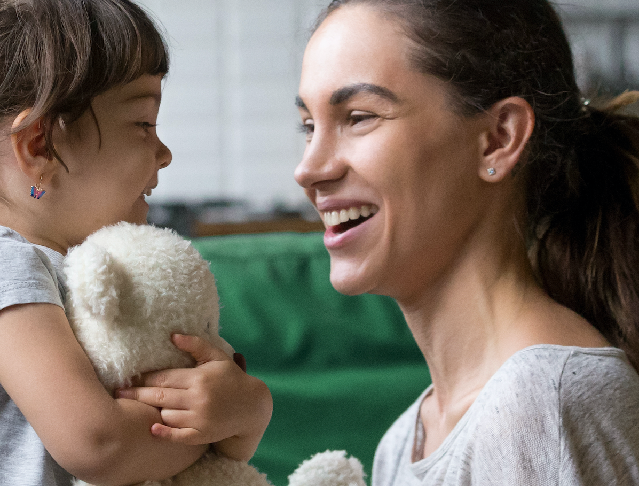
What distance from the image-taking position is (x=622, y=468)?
0.93 m

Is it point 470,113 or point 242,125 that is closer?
point 470,113

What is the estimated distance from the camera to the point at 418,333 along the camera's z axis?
1.17 metres

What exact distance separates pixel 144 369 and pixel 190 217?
300cm

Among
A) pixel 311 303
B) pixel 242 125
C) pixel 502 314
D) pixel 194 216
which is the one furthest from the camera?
pixel 242 125

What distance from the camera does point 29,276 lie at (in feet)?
2.60

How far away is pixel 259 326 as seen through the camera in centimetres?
171

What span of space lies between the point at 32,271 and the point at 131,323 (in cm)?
9

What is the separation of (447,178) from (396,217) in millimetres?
65

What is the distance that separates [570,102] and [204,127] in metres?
3.65

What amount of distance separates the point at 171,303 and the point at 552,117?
1.64 ft

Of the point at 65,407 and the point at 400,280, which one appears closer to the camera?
the point at 65,407

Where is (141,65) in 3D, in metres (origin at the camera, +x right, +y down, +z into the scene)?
(-0.16, -0.16, 0.91)

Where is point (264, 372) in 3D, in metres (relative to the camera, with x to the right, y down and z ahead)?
(-0.09, 0.22, 1.74)

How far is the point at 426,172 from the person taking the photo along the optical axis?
106 cm

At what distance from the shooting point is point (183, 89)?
465cm

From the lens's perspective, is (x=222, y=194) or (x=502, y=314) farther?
(x=222, y=194)

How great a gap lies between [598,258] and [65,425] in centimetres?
64

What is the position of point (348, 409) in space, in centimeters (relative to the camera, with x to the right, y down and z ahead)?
(5, 28, 172)

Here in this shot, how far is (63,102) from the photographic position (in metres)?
0.86

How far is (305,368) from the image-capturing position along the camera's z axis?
175 centimetres

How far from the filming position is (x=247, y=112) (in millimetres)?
4676

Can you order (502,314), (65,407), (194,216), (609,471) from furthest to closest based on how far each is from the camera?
(194,216) > (502,314) > (609,471) > (65,407)
